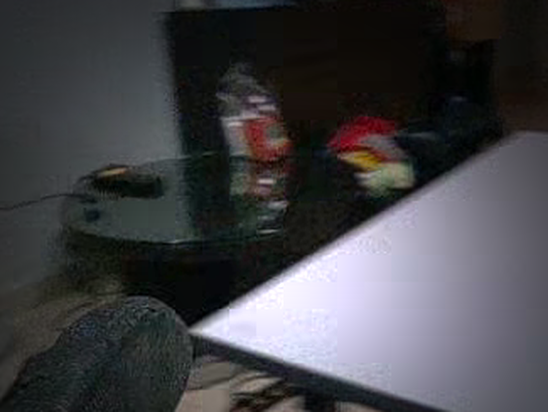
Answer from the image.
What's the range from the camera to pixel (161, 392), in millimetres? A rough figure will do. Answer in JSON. {"value_mm": 89}
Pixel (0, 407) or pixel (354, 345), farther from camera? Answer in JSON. {"value": "pixel (354, 345)"}
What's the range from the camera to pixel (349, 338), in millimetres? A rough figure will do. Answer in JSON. {"value_mm": 481}
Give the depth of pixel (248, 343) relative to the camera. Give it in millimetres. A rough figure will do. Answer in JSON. {"value_mm": 492}
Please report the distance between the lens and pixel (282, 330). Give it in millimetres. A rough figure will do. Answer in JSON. {"value_mm": 504}
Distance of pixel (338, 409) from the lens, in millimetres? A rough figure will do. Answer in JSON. {"value_mm": 466}
